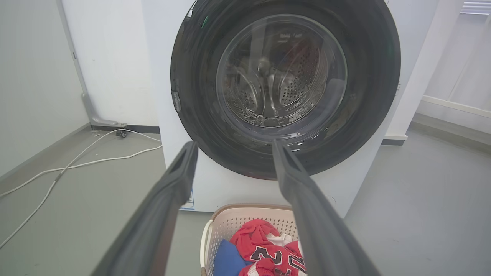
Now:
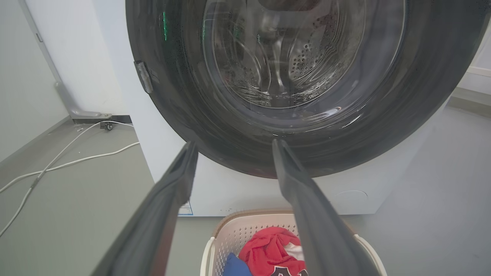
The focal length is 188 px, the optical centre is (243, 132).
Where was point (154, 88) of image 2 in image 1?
[182, 108]
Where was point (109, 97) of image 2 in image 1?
[127, 109]
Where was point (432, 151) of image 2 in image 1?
[404, 172]
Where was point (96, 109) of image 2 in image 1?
[114, 118]
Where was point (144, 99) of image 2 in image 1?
[173, 116]
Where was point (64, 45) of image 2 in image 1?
[95, 63]
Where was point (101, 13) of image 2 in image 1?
[153, 59]
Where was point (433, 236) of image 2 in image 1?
[393, 241]
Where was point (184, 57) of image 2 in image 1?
[203, 89]
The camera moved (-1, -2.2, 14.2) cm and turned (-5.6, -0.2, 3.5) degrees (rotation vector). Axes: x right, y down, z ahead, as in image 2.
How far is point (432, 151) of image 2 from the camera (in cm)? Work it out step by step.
Same point in image 1: (404, 172)
Lens distortion: too large to triangulate
Depth by eye ≈ 81.5 cm
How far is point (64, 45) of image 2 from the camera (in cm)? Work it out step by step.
Same point in image 1: (95, 63)
Lens distortion: too large to triangulate
Depth by eye ≈ 80.9 cm
